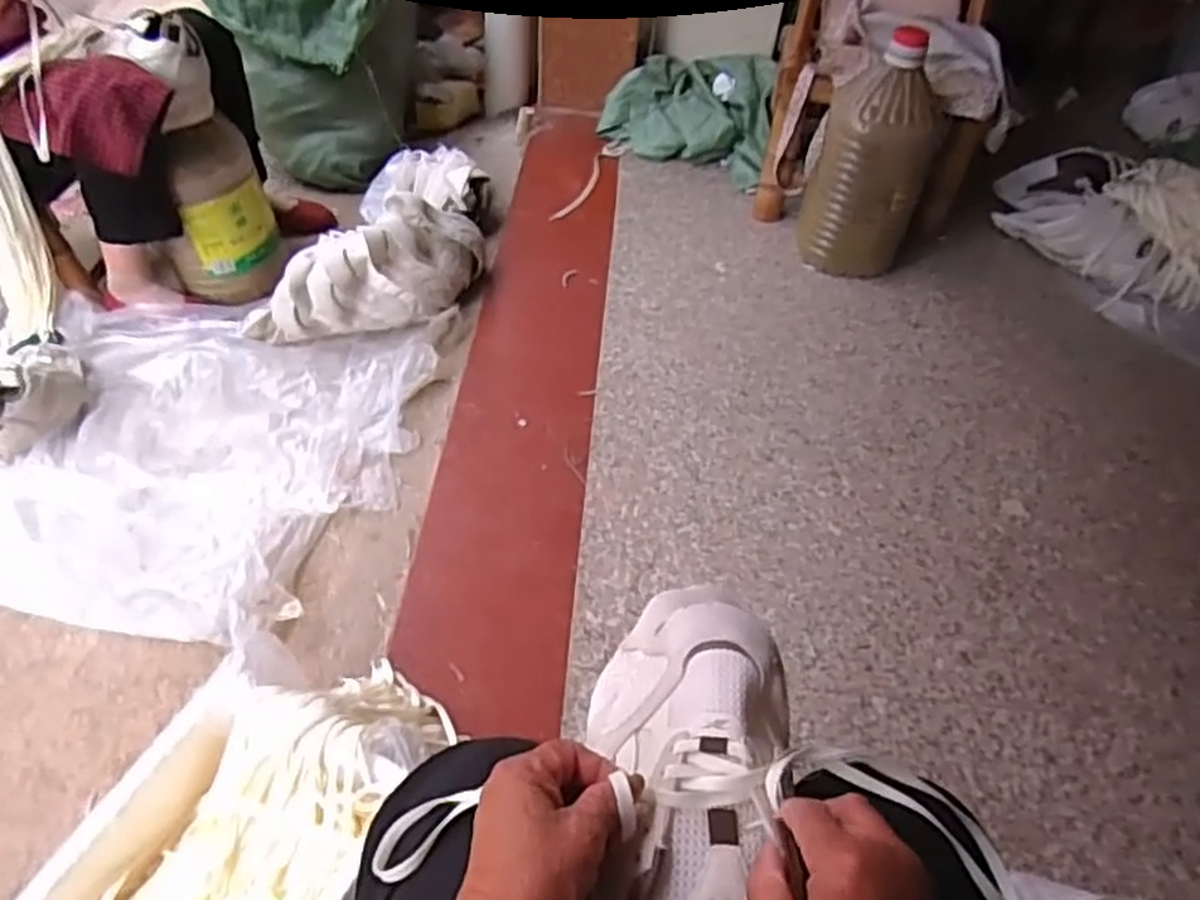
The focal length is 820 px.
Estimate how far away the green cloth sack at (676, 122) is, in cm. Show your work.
Edges: (597, 124), (769, 124)
True size ~ 38.2 cm
Size in pixels = 769 - 597 = 172 px
Depth = focal length * true size / size in pixels = 820 * 38.2 / 172 = 182.1 cm
